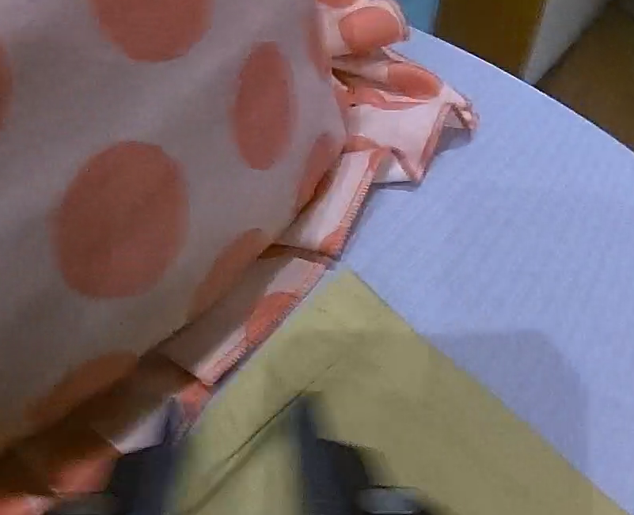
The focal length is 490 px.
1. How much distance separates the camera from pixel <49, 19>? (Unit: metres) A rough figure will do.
The camera is 0.07 metres from pixel <49, 19>.
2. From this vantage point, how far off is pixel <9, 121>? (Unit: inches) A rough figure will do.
Pixel <9, 121> sits about 3 inches away.
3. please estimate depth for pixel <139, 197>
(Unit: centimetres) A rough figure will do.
10 centimetres or so.
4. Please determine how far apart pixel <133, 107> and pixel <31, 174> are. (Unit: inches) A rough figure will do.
I get 1 inch.
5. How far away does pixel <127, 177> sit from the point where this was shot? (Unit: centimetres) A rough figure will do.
Somewhere near 10 centimetres.
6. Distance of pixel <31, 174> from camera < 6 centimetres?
No
